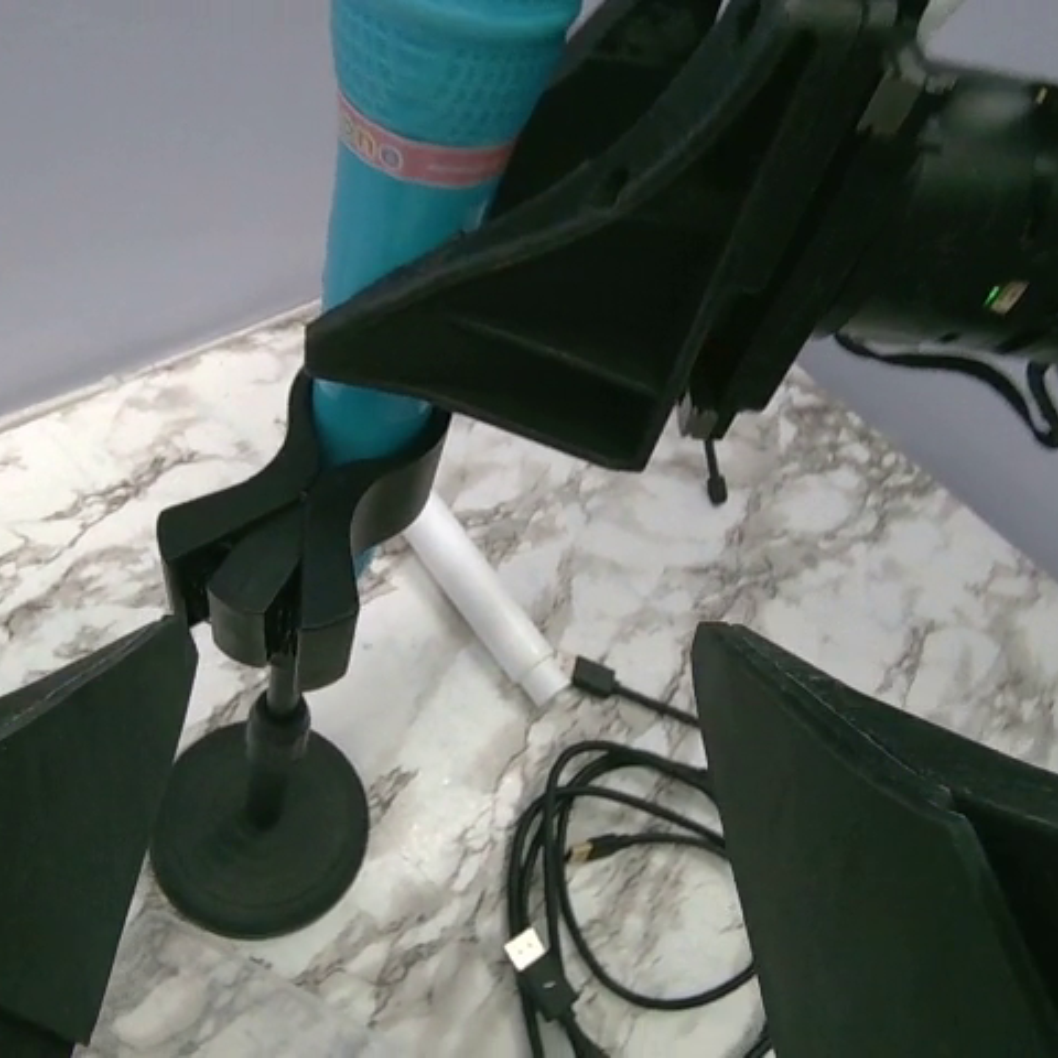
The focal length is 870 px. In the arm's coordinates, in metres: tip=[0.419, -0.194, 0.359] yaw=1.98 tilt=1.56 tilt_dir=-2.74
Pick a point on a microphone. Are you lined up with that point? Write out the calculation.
Microphone: at (441, 78)
Going straight down, the gripper lands at: (284, 1017)
Gap right in the image ≈ -0.016 m (measured parallel to the ground, though from here the point appears right of the landing spot)
Gap up in the image ≈ 0.078 m
Image right, in the arm's axes = (cos(yaw), sin(yaw)) = (cos(1.98), sin(1.98)) = (-0.398, 0.917)
Image up, in the arm's axes = (-sin(yaw), cos(yaw)) = (-0.917, -0.398)
Move = gap right * image right + gap up * image up = -0.016 * (-0.398, 0.917) + 0.078 * (-0.917, -0.398) = (-0.065, -0.046) m
New position = tip + move = (0.419, -0.194) + (-0.065, -0.046) = (0.354, -0.240) m
Length of the move = sqrt((-0.065)^2 + (-0.046)^2) = 0.080 m
Lined up (within 0.02 m)? 0.080 >= 0.02, so no
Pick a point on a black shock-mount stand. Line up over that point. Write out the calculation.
Black shock-mount stand: at (265, 821)
Going straight down, the gripper lands at: (284, 1017)
Gap right in the image ≈ -0.023 m
Gap up in the image ≈ 0.081 m
Image right, in the arm's axes = (cos(yaw), sin(yaw)) = (cos(1.98), sin(1.98)) = (-0.398, 0.917)
Image up, in the arm's axes = (-sin(yaw), cos(yaw)) = (-0.917, -0.398)
Move = gap right * image right + gap up * image up = -0.023 * (-0.398, 0.917) + 0.081 * (-0.917, -0.398) = (-0.065, -0.053) m
New position = tip + move = (0.419, -0.194) + (-0.065, -0.053) = (0.354, -0.247) m
Length of the move = sqrt((-0.065)^2 + (-0.053)^2) = 0.084 m
Lined up before the move (within 0.02 m)? 0.084 >= 0.02, so no
